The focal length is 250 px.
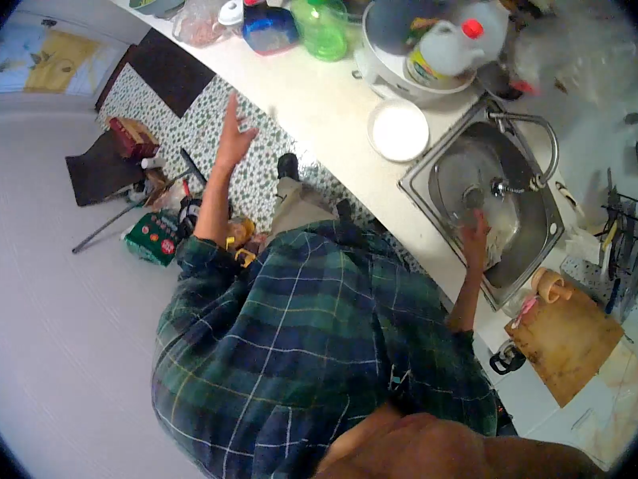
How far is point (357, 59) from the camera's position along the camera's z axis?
0.427 m

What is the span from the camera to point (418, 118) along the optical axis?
18.07 inches

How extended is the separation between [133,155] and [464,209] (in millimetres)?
1620

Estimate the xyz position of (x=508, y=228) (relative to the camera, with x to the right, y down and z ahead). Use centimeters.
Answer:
(70.8, -3.7, 71.8)

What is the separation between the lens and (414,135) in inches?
18.58

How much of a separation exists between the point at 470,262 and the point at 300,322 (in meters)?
0.434

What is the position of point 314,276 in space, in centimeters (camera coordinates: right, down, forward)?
(-0.6, 4.4, 28.9)

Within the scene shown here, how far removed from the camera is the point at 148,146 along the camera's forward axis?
3.786 feet

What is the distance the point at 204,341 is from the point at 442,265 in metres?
0.605

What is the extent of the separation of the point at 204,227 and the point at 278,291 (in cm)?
20.2

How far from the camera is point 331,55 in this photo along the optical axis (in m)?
0.466

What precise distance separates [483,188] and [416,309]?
0.666 meters

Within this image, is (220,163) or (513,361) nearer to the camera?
(220,163)

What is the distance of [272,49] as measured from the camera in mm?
480

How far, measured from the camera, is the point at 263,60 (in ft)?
1.641

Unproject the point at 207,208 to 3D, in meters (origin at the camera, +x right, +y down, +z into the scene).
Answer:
(-0.188, -0.052, 0.383)

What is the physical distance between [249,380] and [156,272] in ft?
3.058

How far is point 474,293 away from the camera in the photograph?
45.4 cm

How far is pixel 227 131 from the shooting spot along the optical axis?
1.265ft
